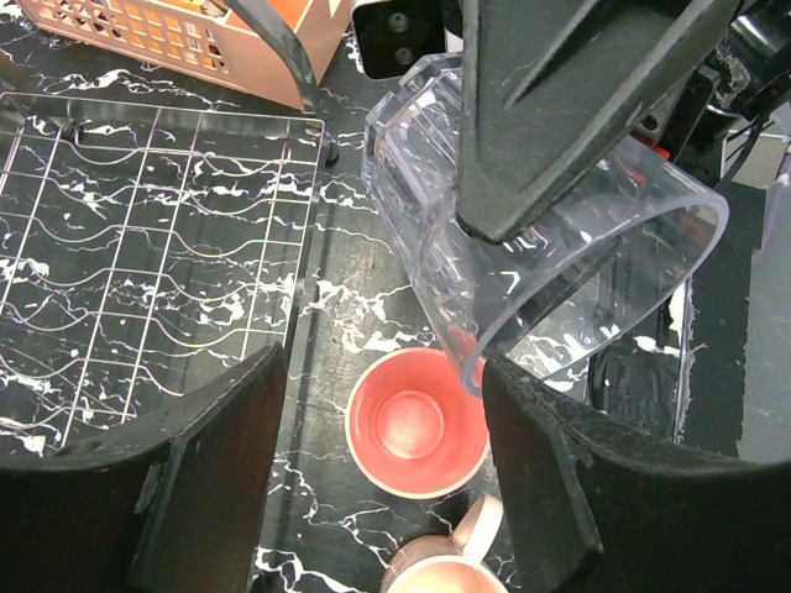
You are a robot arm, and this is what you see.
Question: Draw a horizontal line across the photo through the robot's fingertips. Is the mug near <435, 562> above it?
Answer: no

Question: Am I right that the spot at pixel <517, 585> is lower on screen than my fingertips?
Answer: yes

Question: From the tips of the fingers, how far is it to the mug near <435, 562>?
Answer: approx. 8.5 inches

